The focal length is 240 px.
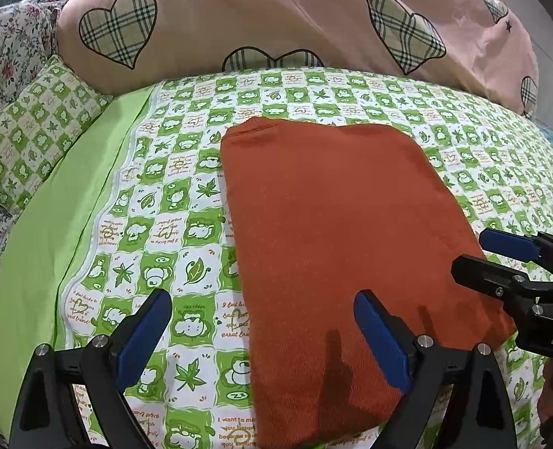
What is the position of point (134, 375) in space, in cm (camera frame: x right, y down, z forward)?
(-5.1, 5.6, 6.3)

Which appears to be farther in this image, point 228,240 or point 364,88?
point 364,88

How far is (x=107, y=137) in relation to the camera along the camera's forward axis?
13.87 inches

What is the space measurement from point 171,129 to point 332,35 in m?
0.367

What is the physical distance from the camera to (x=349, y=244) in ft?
0.626

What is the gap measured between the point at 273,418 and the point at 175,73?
0.605m

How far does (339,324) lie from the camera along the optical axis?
0.154 metres

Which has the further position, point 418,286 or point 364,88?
point 364,88

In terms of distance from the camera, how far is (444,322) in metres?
0.142

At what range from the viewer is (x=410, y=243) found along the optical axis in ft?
0.612

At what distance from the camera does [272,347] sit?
5.93 inches

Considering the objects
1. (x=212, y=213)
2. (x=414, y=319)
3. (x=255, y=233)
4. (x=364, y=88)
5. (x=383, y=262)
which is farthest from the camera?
(x=364, y=88)

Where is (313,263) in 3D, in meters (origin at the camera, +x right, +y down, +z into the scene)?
(0.029, 0.031, 0.184)

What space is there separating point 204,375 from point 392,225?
20.4 centimetres

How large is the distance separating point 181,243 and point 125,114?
36.2 centimetres

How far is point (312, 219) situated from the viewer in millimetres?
210

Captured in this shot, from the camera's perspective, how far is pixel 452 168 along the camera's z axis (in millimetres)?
289

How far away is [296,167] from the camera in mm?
257

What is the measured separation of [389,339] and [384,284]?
0.100 meters

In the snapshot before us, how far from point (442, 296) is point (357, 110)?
0.303 m

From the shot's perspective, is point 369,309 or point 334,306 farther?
point 334,306

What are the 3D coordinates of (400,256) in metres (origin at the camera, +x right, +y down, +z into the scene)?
(0.104, 0.027, 0.180)

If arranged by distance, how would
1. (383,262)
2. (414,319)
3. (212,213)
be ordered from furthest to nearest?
(212,213) > (383,262) > (414,319)
